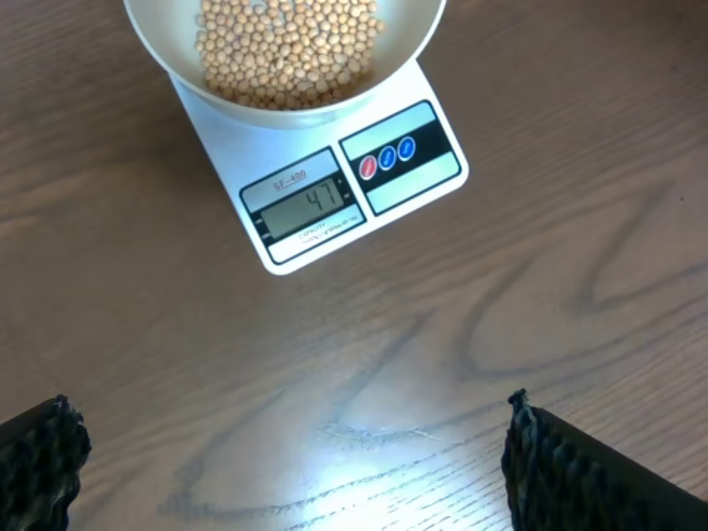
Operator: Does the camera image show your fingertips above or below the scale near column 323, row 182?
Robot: The fingertips appear below the scale near column 323, row 182 in the camera image.
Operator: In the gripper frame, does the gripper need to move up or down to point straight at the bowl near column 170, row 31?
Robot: In gripper coordinates, pointing straight at the bowl near column 170, row 31 requires the gripper to move up.
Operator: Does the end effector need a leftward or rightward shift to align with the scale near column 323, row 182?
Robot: Aligning the TCP with the scale near column 323, row 182 requires a shift to the right.
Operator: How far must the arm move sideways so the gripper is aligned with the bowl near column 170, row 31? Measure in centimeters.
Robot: Seen from the wrist camera, the bowl near column 170, row 31 is offset from the fingertips by 7.5 cm to the left.
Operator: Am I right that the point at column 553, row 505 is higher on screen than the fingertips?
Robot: No.
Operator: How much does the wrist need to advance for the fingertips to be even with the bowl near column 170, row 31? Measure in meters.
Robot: Ignoring sideways offset, the bowl near column 170, row 31 is ahead of the fingertips along the gripper's pointing direction by 0.235 m.
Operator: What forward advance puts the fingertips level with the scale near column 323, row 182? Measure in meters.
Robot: Ignoring sideways offset, the scale near column 323, row 182 is ahead of the fingertips along the gripper's pointing direction by 0.235 m.
